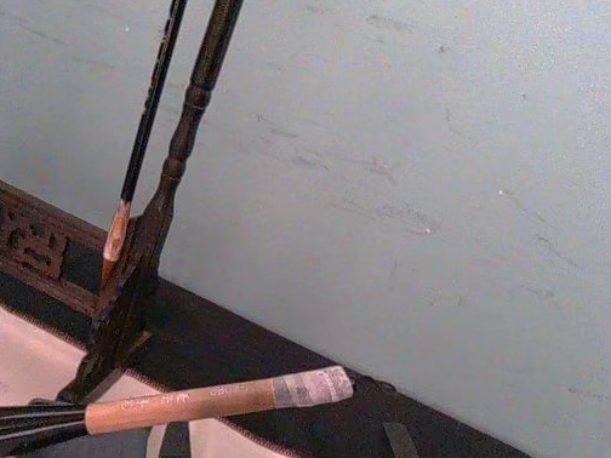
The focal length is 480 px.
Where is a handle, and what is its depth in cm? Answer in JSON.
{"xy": [324, 385], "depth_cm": 20.1}
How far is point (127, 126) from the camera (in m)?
0.452
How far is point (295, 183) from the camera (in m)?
0.428
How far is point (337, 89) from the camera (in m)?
0.391
